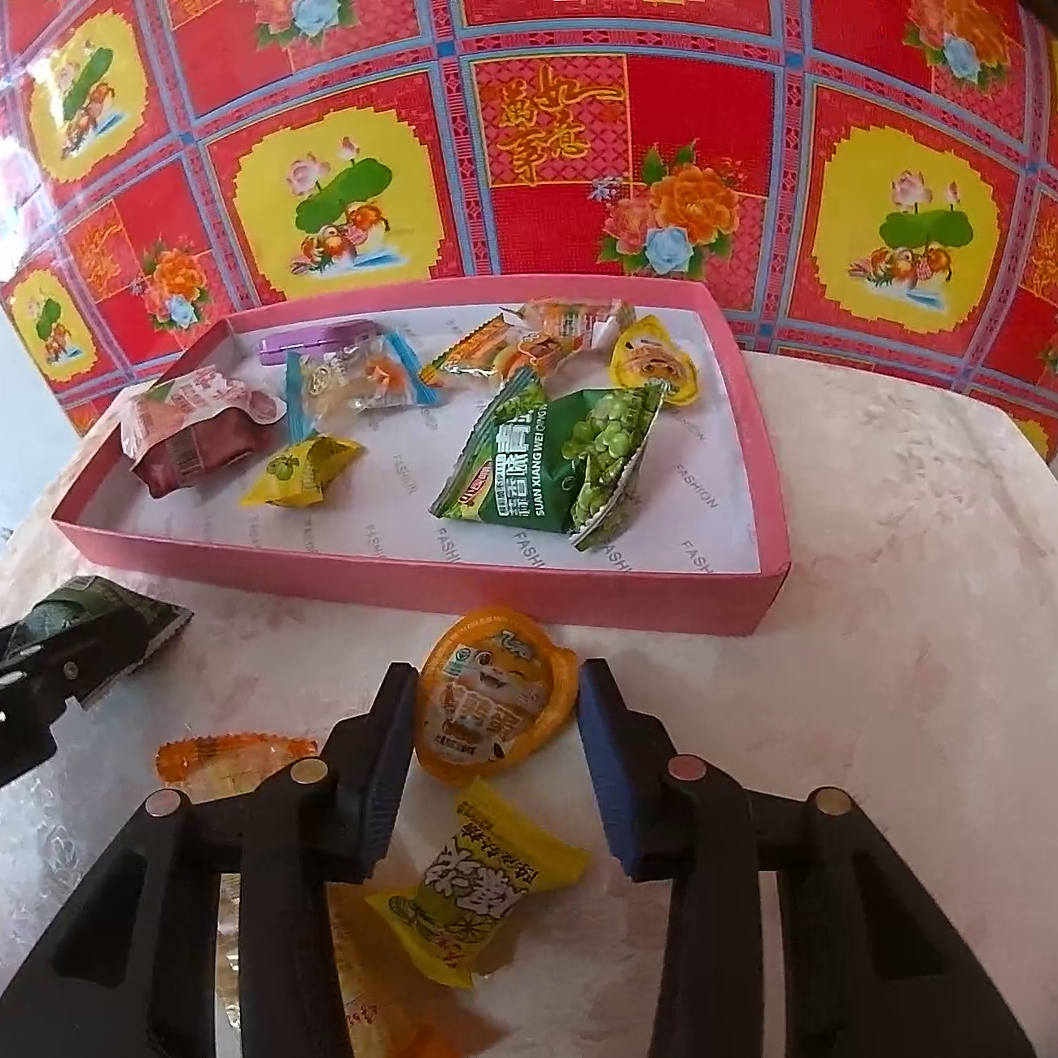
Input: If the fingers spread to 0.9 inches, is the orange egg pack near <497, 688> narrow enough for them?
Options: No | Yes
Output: No
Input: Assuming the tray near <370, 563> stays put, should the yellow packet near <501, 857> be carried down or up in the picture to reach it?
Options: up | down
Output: up
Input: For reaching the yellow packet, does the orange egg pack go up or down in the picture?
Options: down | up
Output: down
